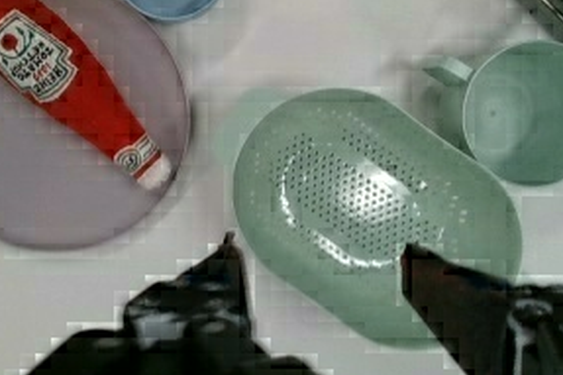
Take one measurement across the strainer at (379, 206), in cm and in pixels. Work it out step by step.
True size: about 17.9 cm
Endpoints: (313, 298), (432, 134)
Size in the image = sqrt((432 - 313)^2 + (298 - 134)^2) = 203 px
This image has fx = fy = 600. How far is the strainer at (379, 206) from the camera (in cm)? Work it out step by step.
Distance from the camera = focal length * true size / size in the image = 600 * 17.9 / 203 = 52.9 cm
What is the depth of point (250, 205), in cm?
54.7
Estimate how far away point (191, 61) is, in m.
0.586
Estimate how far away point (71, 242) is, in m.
0.570
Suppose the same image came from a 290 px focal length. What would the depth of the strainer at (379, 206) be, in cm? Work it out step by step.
Distance from the camera = focal length * true size / size in the image = 290 * 17.9 / 203 = 25.6 cm
